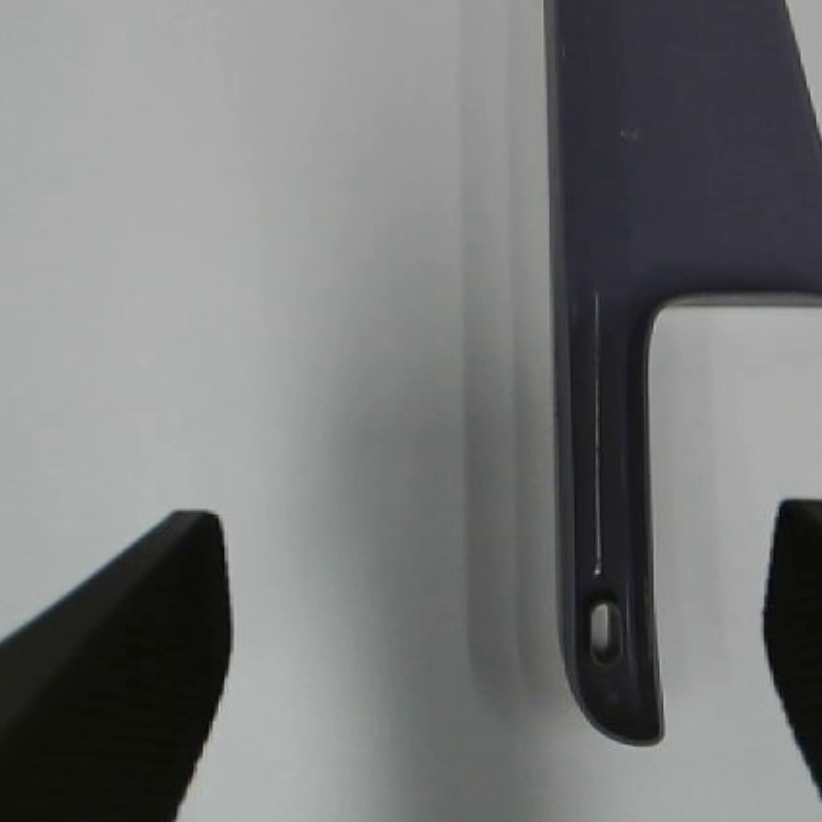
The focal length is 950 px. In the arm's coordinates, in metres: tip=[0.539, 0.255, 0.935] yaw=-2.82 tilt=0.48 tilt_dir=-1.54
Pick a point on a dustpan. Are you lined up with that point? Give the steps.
Dustpan: pixel (691, 134)
Where the gripper would land: (391, 471)
Offset right in the picture: about 0.112 m
Offset up in the picture: about 0.127 m
Picture right, in the arm's axes = (cos(yaw), sin(yaw)) = (cos(-2.82), sin(-2.82)) = (-0.949, -0.316)
Picture up, in the arm's axes = (-sin(yaw), cos(yaw)) = (0.316, -0.949)
Move = offset right * picture right + offset up * picture up = 0.112 * (-0.949, -0.316) + 0.127 * (0.316, -0.949) = (-0.066, -0.156) m
Goal = tip + move = (0.539, 0.255) + (-0.066, -0.156) = (0.473, 0.099) m
Length of the move = sqrt((-0.066)^2 + (-0.156)^2) = 0.169 m
Lined up (within 0.02 m)? 0.169 >= 0.02, so no
